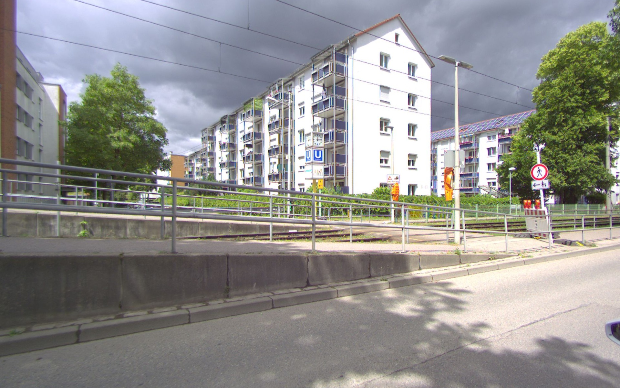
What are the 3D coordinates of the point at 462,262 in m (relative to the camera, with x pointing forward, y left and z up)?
(6.36, -3.00, -1.27)

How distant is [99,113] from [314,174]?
2264 centimetres

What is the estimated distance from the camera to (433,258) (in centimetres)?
615

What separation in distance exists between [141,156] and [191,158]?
166 ft

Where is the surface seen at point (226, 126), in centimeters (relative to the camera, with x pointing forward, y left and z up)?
(4843, 1307, 1017)

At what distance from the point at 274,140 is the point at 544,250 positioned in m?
33.1

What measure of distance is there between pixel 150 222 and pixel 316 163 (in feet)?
27.6

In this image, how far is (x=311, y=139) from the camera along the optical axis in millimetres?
16655

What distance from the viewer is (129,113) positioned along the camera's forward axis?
28.0 metres

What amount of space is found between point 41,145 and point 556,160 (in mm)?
56978

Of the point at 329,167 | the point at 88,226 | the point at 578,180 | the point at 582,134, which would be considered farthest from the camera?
the point at 582,134

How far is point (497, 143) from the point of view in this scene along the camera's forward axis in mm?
58106

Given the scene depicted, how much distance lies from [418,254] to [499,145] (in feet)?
202

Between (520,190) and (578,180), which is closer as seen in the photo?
(578,180)

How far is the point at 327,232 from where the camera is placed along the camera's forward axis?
1220 centimetres

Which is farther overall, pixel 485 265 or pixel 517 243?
pixel 517 243

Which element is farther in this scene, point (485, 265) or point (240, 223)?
point (240, 223)

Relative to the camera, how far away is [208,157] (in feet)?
201

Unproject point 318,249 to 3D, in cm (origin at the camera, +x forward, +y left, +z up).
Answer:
(539, -11, -86)

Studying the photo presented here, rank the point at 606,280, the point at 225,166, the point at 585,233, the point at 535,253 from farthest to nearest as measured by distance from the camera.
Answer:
1. the point at 225,166
2. the point at 585,233
3. the point at 535,253
4. the point at 606,280

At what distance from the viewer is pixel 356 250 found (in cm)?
555

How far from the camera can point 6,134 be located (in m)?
22.0

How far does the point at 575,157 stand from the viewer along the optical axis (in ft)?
104
